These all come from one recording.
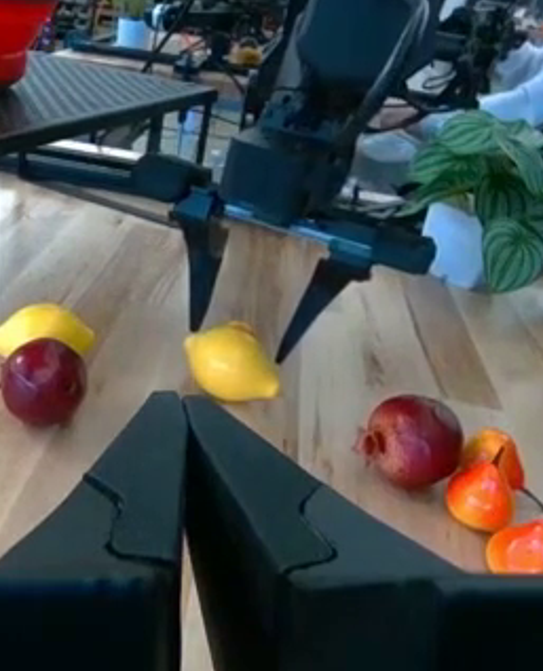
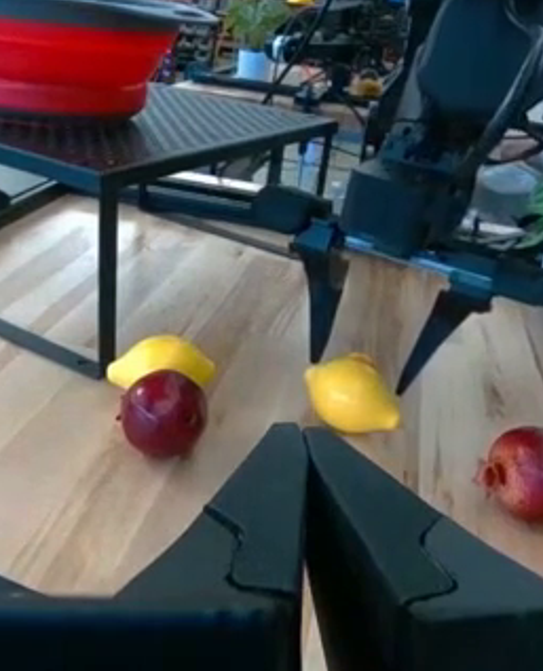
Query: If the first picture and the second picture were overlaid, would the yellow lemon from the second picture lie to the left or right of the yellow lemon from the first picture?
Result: right
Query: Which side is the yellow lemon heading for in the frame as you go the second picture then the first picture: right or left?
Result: left
